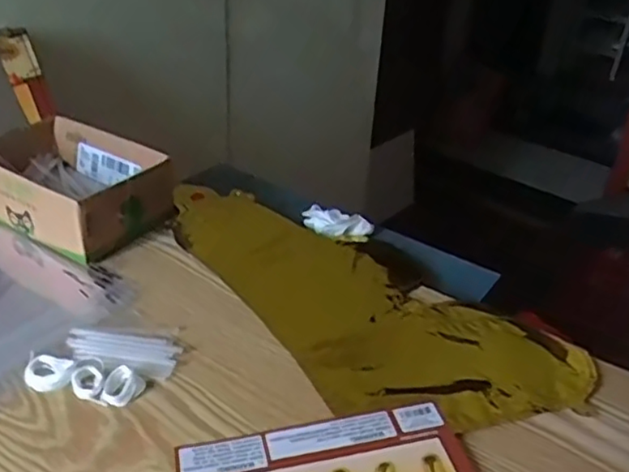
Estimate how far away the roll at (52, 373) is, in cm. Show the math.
Edges: (24, 371), (73, 371)
Actual span: about 3.7 cm
Span in pixels = 73 - 24 = 49 px
Focal length: about 640 px
Depth = focal length * actual span / span in pixels = 640 * 3.7 / 49 = 48.3 cm
